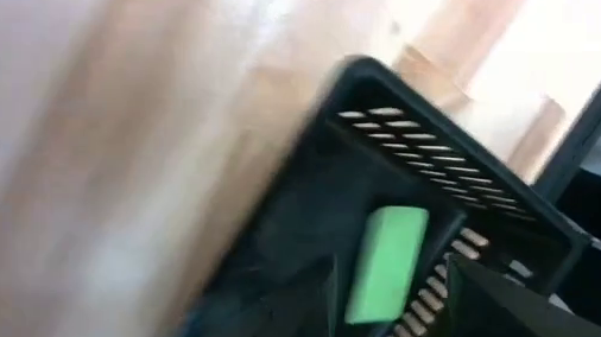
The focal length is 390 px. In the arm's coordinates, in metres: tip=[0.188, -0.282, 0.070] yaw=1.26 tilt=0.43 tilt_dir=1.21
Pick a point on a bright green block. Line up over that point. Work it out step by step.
Bright green block: at (394, 229)
Spot straight below the gripper: (325, 204)
Error right in the picture ~ 0.025 m
Error up in the picture ~ -0.011 m
Picture right, in the arm's axes = (cos(yaw), sin(yaw)) = (cos(1.26), sin(1.26)) = (0.306, 0.952)
Picture up, in the arm's axes = (-sin(yaw), cos(yaw)) = (-0.952, 0.306)
Move = error right * picture right + error up * picture up = 0.025 * (0.306, 0.952) + (-0.011) * (-0.952, 0.306) = (0.018, 0.020) m
Goal = tip + move = (0.188, -0.282) + (0.018, 0.020) = (0.206, -0.262) m
Distance to move = sqrt(0.018**2 + 0.020**2) = 0.027 m
Lined up already (within 0.02 m)? 0.027 >= 0.02, so no
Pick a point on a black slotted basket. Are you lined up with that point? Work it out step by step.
Black slotted basket: at (384, 154)
Spot straight below the gripper: (325, 204)
Error right in the picture ~ 0.026 m
Error up in the picture ~ 0.019 m
Picture right, in the arm's axes = (cos(yaw), sin(yaw)) = (cos(1.26), sin(1.26)) = (0.306, 0.952)
Picture up, in the arm's axes = (-sin(yaw), cos(yaw)) = (-0.952, 0.306)
Move = error right * picture right + error up * picture up = 0.026 * (0.306, 0.952) + 0.019 * (-0.952, 0.306) = (-0.010, 0.031) m
Goal = tip + move = (0.188, -0.282) + (-0.010, 0.031) = (0.178, -0.251) m
Distance to move = sqrt((-0.010)**2 + 0.031**2) = 0.033 m
Lined up (within 0.02 m)? 0.033 >= 0.02, so no
